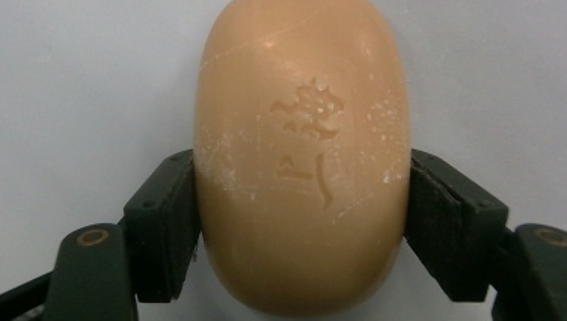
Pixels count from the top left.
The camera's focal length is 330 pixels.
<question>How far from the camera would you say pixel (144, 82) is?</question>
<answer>I'd say 108 millimetres.</answer>
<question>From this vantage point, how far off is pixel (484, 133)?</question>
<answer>It's 105 millimetres away.</answer>
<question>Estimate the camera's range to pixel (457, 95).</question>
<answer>I'd say 105 millimetres.</answer>
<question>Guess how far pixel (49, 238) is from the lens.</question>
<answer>The camera is 114 millimetres from pixel (49, 238).</answer>
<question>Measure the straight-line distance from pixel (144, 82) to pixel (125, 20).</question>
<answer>Straight line: 21 millimetres.</answer>
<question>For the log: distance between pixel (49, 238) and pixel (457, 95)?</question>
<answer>Somewhere around 147 millimetres.</answer>
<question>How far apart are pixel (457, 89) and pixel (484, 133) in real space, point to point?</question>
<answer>I get 16 millimetres.</answer>
